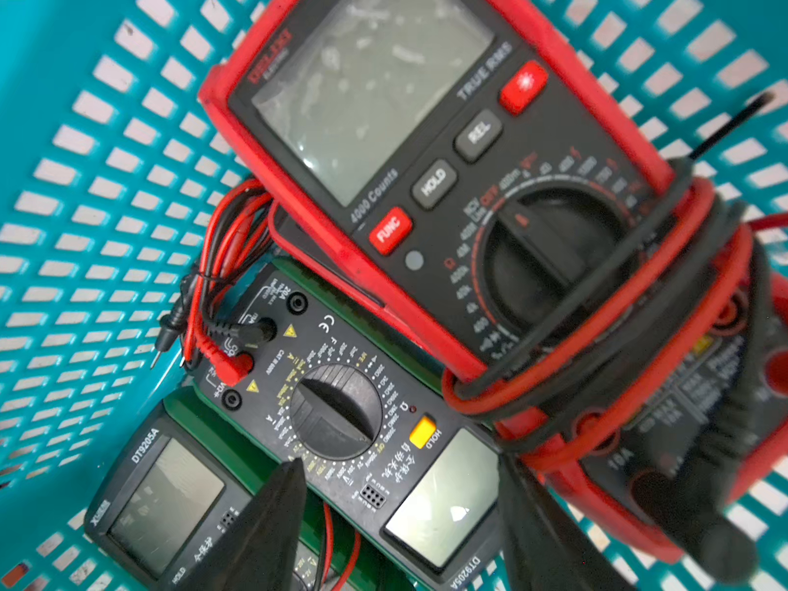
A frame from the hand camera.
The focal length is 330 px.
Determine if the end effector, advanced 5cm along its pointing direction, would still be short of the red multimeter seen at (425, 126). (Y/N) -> N
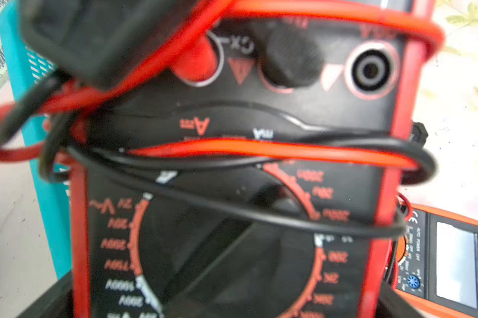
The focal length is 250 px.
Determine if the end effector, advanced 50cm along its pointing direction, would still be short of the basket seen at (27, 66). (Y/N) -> N
